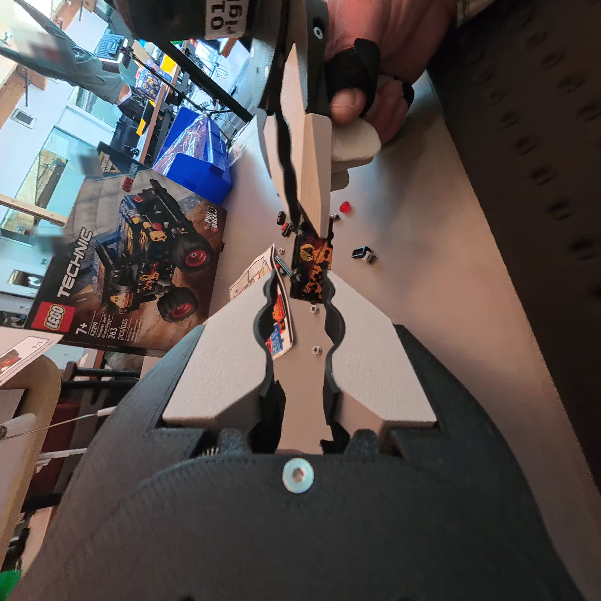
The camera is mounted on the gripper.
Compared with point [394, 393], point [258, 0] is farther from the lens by 9.2 cm.
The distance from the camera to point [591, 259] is 10.4 cm.
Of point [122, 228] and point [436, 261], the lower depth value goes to point [436, 261].
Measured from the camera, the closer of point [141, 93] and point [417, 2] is point [417, 2].
